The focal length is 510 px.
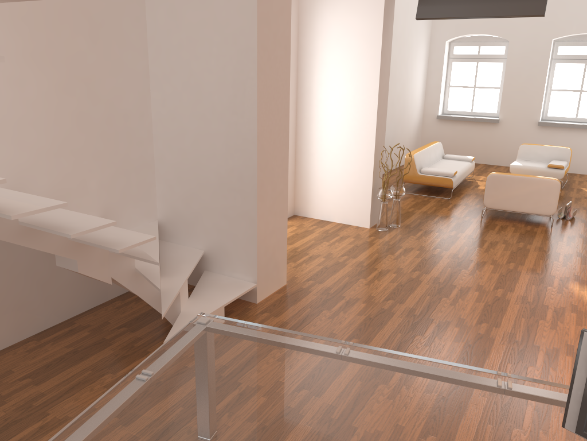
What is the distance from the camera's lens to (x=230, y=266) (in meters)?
4.46

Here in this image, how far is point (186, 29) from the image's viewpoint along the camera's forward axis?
4095 millimetres

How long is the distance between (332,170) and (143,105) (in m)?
2.90

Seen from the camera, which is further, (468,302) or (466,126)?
(466,126)

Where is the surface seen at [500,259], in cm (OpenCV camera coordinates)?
(227, 43, 558)

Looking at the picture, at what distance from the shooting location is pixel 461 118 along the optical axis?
1130 cm

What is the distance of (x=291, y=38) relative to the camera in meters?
6.30

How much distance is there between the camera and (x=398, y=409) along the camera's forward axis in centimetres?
190

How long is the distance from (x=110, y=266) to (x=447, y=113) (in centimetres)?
1004

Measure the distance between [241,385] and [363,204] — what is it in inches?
186

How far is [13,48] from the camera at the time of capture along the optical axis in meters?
3.35

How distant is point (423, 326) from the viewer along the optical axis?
4.09m

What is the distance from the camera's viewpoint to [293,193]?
699 cm

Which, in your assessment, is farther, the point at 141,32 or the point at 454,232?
the point at 454,232

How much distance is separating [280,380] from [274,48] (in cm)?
281

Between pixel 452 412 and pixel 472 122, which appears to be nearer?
pixel 452 412

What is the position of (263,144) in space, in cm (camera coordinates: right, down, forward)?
(-24, -61, 410)

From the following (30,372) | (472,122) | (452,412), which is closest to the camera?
(452,412)

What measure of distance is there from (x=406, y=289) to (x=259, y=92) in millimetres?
2259

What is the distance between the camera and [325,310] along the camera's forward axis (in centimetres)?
432

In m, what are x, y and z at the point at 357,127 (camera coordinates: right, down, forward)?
(0.80, -1.16, 6.32)

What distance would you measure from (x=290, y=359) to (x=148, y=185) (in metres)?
2.88

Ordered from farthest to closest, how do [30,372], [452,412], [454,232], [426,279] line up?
[454,232] → [426,279] → [30,372] → [452,412]
